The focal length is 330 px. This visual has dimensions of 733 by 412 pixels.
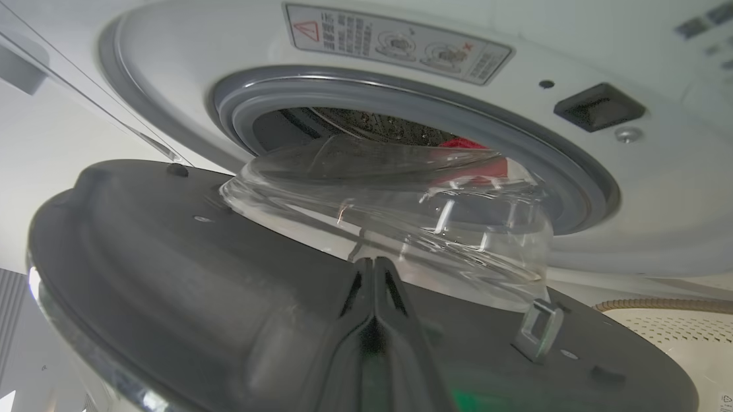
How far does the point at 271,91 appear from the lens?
16.4cm

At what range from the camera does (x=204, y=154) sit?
0.338 meters

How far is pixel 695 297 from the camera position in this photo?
0.329 meters

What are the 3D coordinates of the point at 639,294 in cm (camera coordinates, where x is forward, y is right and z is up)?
(38.9, 33.6, -10.9)

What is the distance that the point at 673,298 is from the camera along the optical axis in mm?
349

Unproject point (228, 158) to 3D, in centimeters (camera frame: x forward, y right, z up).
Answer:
(34.7, -14.9, 5.1)

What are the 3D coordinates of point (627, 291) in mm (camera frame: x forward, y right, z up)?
(393, 322, -106)

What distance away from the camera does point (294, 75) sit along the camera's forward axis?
0.474 feet

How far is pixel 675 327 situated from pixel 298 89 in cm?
55.3

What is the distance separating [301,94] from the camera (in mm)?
159

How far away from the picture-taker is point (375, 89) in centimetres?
13.6

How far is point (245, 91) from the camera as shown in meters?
0.168

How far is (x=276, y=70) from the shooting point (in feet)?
0.473
